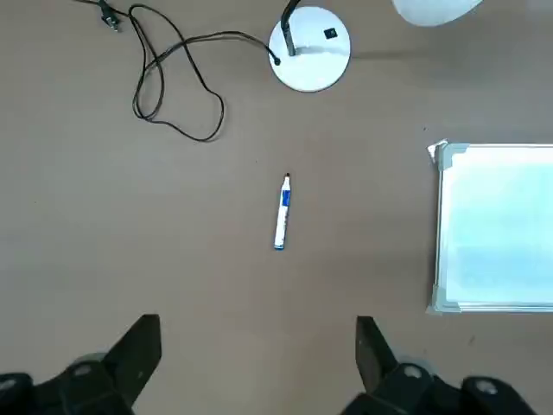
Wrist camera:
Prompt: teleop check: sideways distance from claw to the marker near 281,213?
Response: 0.6 centimeters to the right

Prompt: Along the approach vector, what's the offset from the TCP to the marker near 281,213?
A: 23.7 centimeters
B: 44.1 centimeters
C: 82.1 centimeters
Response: B

